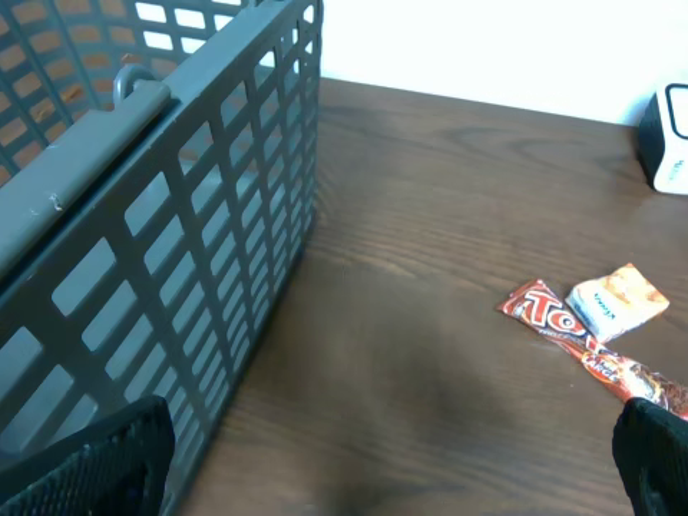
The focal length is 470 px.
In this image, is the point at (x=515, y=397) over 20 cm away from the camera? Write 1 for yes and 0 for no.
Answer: 1
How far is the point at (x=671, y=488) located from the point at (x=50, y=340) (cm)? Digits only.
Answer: 15.9
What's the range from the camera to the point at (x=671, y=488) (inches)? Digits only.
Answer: 2.9
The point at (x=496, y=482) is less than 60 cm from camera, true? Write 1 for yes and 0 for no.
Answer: 1
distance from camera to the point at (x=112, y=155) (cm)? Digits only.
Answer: 12.9
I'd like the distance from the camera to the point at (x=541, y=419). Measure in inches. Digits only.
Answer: 13.9
